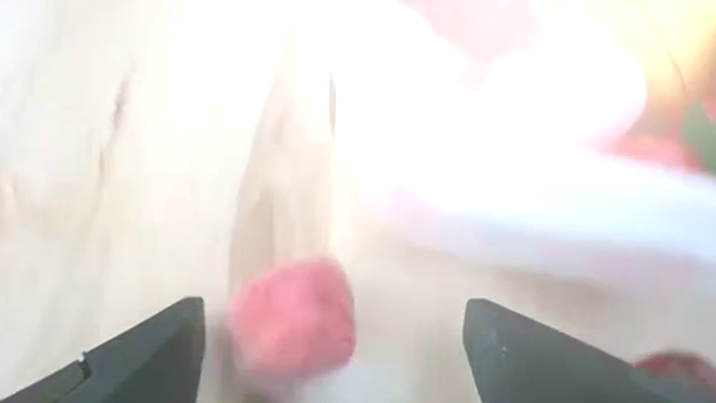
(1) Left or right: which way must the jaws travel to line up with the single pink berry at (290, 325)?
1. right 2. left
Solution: 2. left
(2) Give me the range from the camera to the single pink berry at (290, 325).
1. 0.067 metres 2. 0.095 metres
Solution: 2. 0.095 metres
